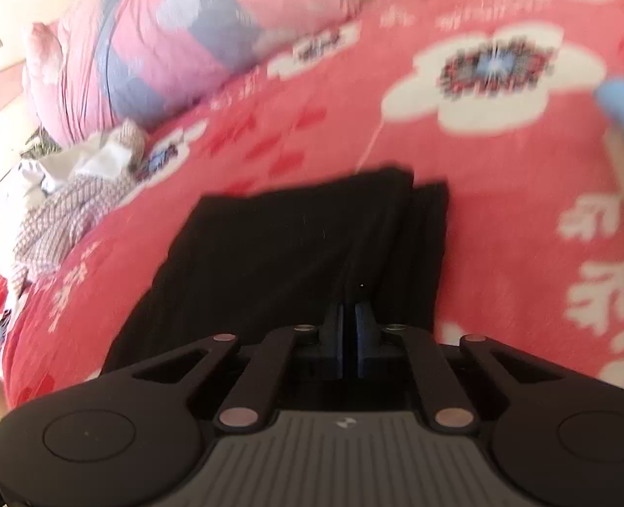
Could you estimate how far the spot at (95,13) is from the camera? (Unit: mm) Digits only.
689
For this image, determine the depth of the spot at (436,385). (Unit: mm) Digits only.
65
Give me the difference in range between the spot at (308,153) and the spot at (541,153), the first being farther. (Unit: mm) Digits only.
166
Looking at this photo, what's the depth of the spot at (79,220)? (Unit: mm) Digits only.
586
